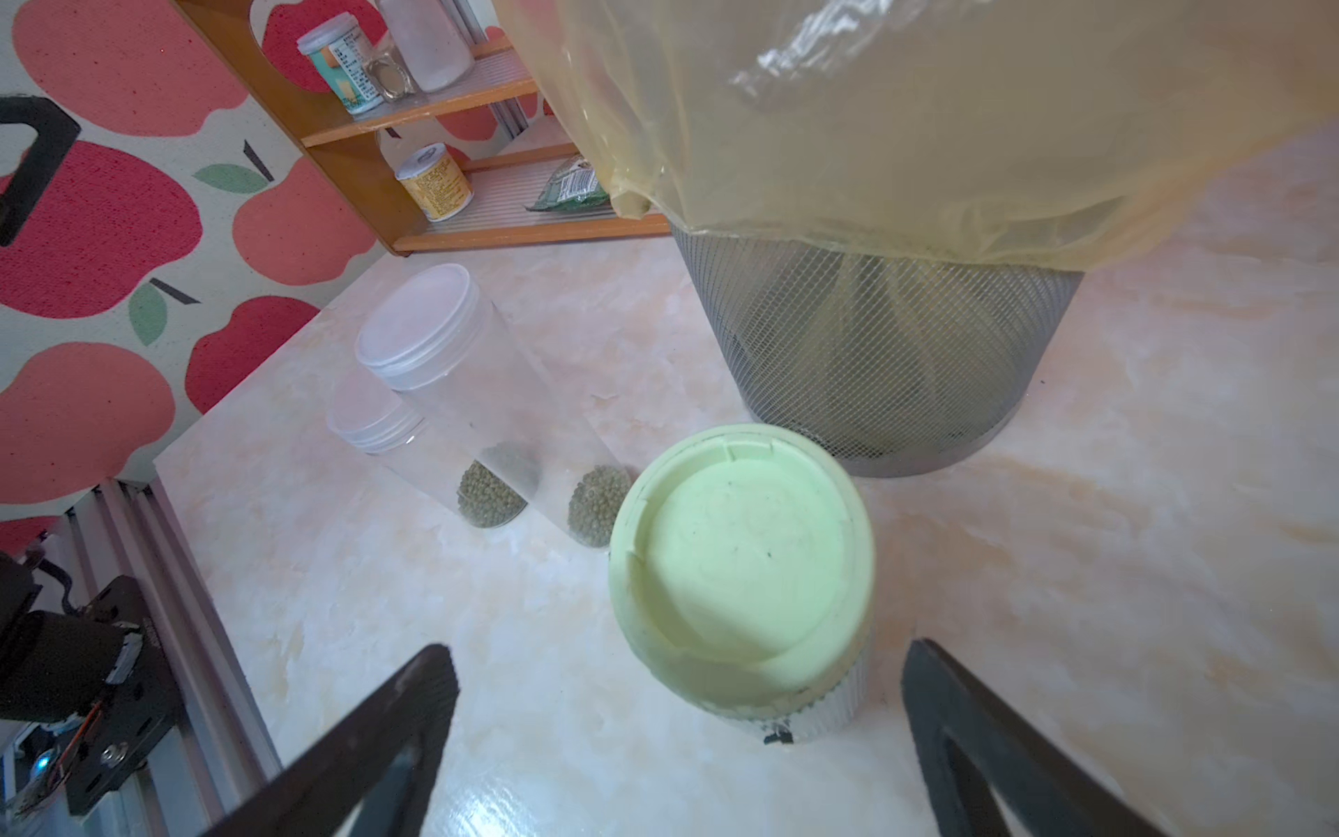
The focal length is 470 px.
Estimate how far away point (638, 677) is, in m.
0.258
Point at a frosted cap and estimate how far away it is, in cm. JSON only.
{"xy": [369, 416], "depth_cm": 26.0}
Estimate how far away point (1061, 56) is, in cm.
8.6
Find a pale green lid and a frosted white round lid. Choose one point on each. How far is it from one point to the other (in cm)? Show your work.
Pale green lid: at (741, 547), depth ≈ 13.3 cm
Frosted white round lid: at (420, 333), depth ≈ 18.2 cm
Gap across the image ≈ 13.4 cm
Depth gap = 18.2 - 13.3 = 4.9 cm
Straight-line distance = √(gap across the image² + depth gap²) = √(13.4² + 4.9²) = 14.3 cm
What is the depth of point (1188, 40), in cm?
8.4
